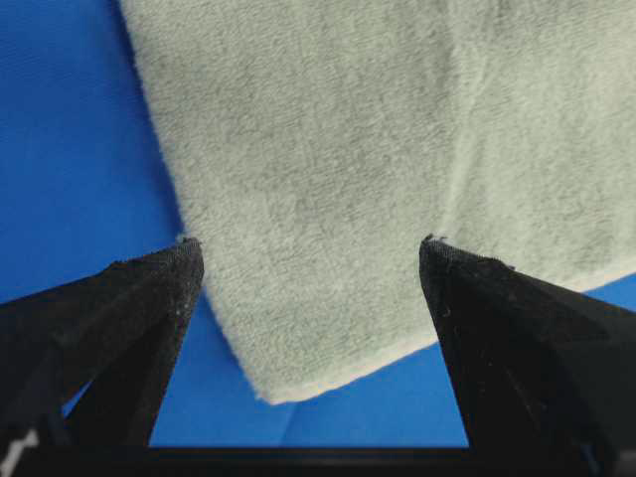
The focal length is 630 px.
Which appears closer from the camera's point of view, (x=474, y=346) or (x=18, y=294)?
(x=474, y=346)

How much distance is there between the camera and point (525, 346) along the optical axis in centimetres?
9.9

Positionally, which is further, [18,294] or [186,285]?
[18,294]

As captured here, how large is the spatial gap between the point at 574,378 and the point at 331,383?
0.538 ft

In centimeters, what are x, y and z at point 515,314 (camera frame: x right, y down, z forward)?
(3.5, 1.3, 10.5)

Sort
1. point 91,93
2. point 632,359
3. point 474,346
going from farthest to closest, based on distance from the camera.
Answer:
point 91,93 → point 474,346 → point 632,359

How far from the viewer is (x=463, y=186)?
24.1 cm

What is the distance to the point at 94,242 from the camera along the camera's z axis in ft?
0.781

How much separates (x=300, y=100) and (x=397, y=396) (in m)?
0.131

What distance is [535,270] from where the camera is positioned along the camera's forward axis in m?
0.253

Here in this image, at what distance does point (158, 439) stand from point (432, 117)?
16.7 cm

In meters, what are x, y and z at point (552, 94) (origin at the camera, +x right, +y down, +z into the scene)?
(0.094, -0.054, 0.242)

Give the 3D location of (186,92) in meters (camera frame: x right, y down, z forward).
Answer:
(-0.043, -0.050, 0.225)

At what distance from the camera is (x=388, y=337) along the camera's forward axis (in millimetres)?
247

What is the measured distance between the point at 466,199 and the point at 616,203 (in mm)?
65

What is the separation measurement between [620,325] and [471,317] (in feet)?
0.103

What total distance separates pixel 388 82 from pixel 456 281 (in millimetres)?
120

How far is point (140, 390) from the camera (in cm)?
13.1

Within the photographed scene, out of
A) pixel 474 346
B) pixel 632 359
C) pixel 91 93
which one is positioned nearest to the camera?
pixel 632 359

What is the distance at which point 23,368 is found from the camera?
0.090m

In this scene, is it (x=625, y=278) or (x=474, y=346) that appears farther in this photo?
(x=625, y=278)

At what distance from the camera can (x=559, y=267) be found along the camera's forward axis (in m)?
0.257

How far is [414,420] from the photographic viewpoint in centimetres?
27.3
